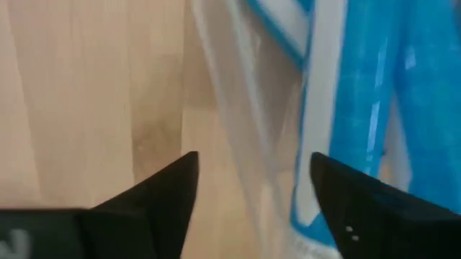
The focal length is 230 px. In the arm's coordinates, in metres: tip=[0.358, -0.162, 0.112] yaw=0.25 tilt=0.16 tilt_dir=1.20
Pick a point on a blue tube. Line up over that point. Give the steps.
Blue tube: pixel (429, 69)
Going straight down, the gripper lands at: (229, 119)
Gap right in the picture ≈ 0.105 m
Gap up in the picture ≈ 0.047 m
Picture right, in the arm's axes = (cos(yaw), sin(yaw)) = (cos(0.25), sin(0.25)) = (0.969, 0.247)
Picture up, in the arm's axes = (-sin(yaw), cos(yaw)) = (-0.247, 0.969)
Move = gap right * picture right + gap up * picture up = 0.105 * (0.969, 0.247) + 0.047 * (-0.247, 0.969) = (0.090, 0.071) m
Target = tip + move = (0.358, -0.162) + (0.090, 0.071) = (0.448, -0.091) m
Distance to move = sqrt(0.090^2 + 0.071^2) = 0.115 m
Lined up before the move (within 0.02 m)? 0.115 >= 0.02, so no
